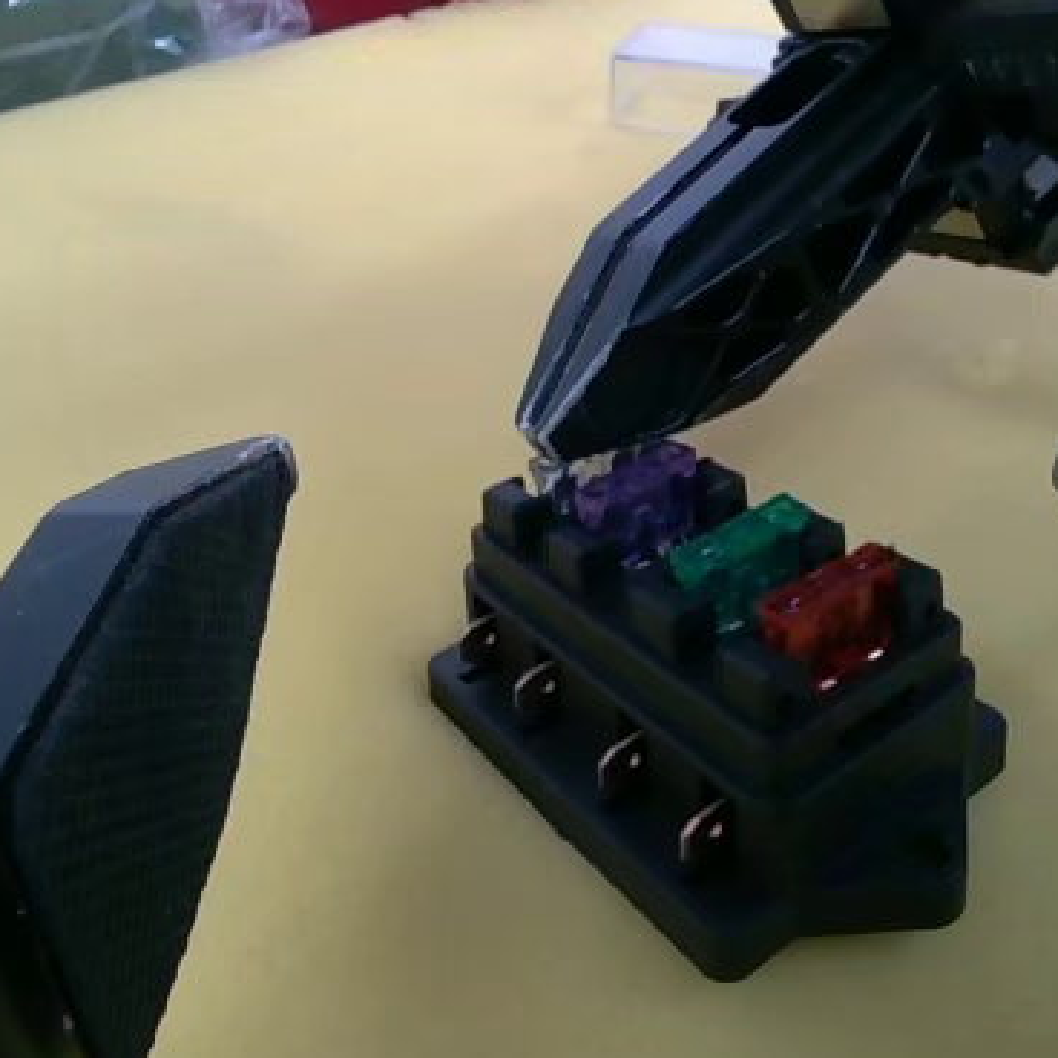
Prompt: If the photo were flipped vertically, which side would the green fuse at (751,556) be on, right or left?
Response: Right.

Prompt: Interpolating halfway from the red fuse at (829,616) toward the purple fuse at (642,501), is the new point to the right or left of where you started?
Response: Left.

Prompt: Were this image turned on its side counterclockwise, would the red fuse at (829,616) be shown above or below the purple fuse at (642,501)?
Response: Above.

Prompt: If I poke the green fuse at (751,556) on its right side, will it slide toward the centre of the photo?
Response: Yes.

